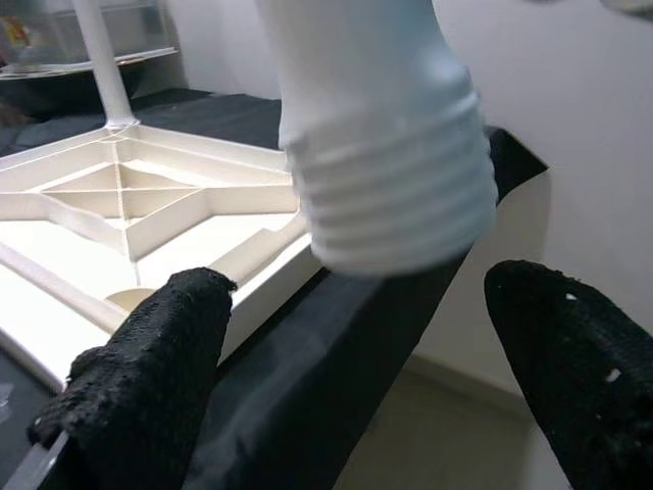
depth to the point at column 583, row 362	6.8 centimetres
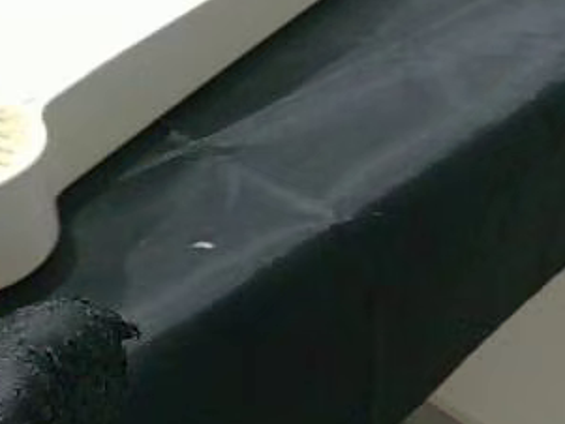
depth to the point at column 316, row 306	26.7 centimetres
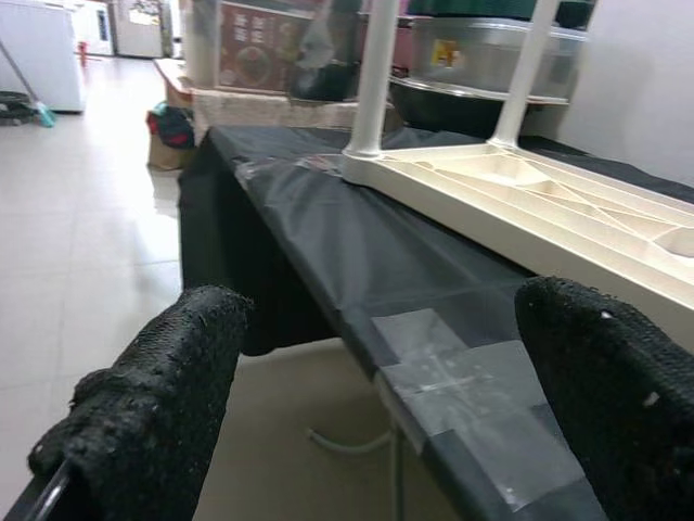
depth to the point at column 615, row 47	98.4 centimetres
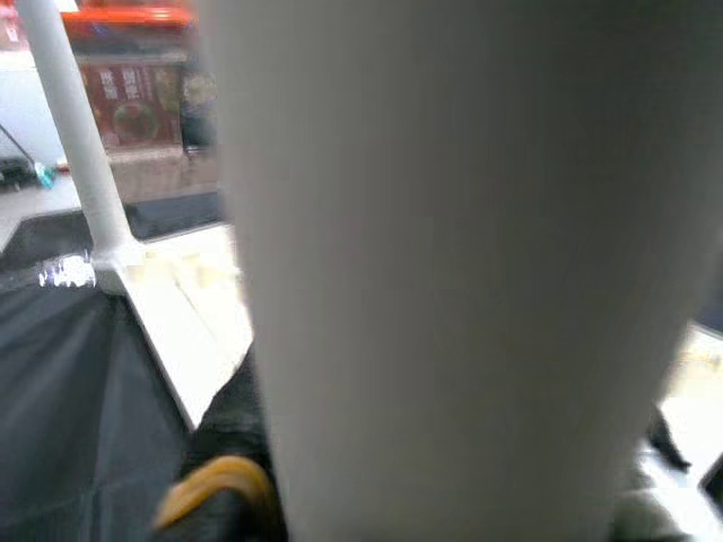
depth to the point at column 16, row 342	43.1 centimetres
